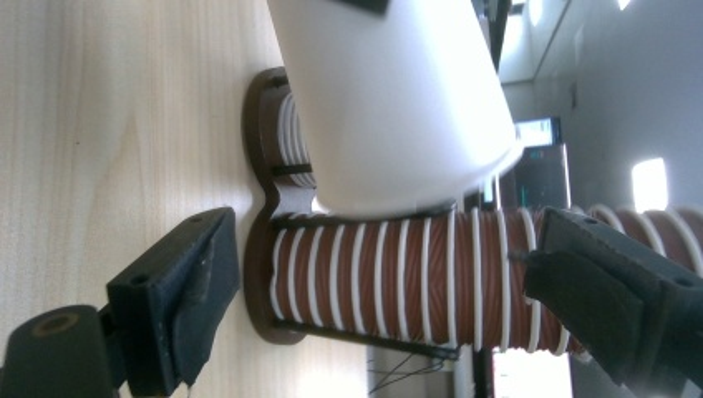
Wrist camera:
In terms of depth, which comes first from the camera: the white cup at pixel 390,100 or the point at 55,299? The white cup at pixel 390,100.
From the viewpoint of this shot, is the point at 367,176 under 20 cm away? Yes.
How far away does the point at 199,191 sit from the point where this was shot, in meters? 0.209 m.
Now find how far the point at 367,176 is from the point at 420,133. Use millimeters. 21 mm.
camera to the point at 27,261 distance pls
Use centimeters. 12.4 cm.
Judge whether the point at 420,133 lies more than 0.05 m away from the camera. Yes.
